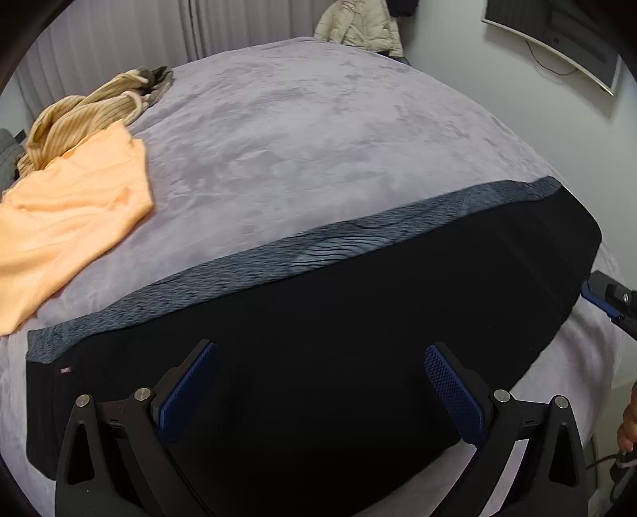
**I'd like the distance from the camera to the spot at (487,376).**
Estimated at 12.4 centimetres.

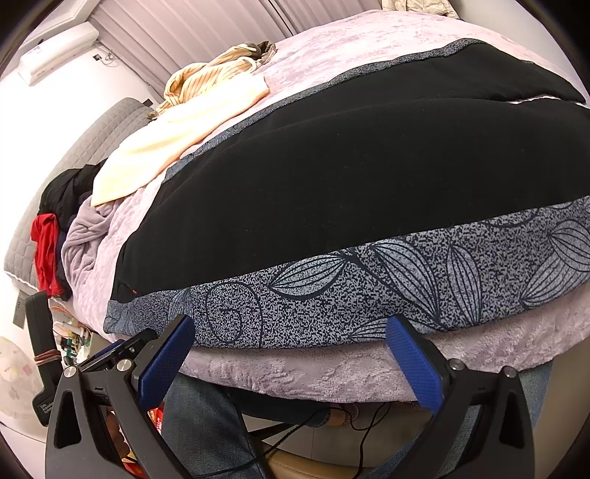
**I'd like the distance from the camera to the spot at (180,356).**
Estimated at 9.0 centimetres.

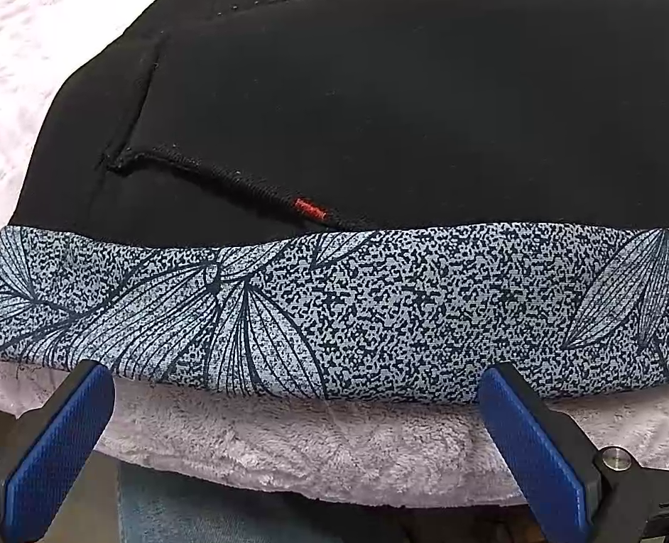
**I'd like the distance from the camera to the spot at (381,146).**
Estimated at 14.9 centimetres.

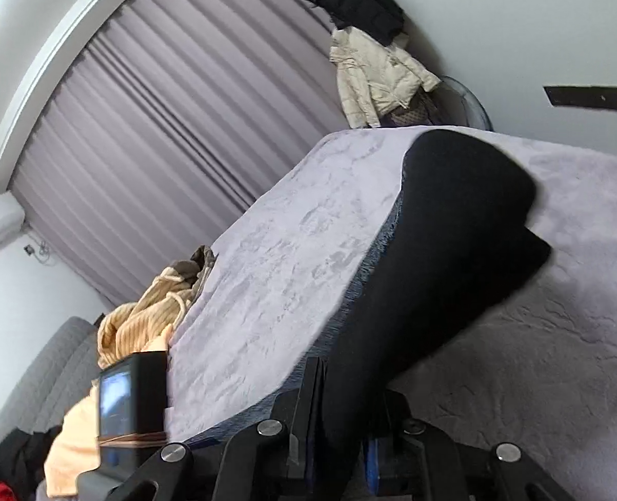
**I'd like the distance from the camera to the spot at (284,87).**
Estimated at 171.7 centimetres.

